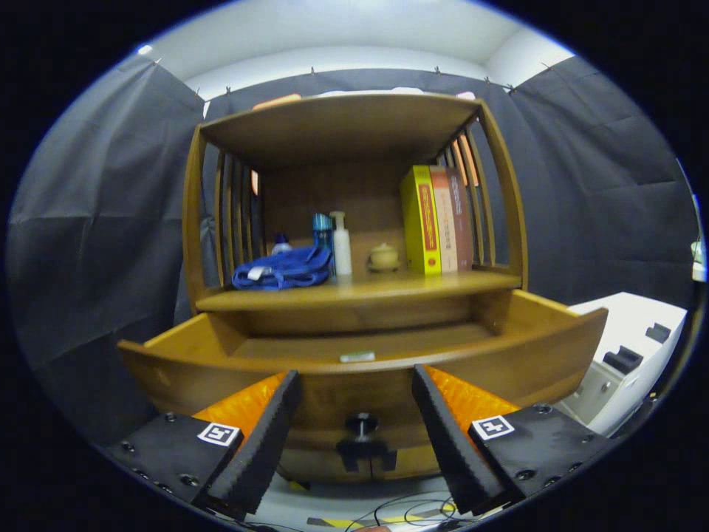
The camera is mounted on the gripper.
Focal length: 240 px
the countertop located at (317,296) depth (mm) = 367
the blue cloth located at (282,270) depth (mm) = 450
the small jar located at (384,256) depth (mm) = 620
the wooden cabinet located at (348,222) depth (mm) = 700
the surface at (465,123) depth (mm) = 416
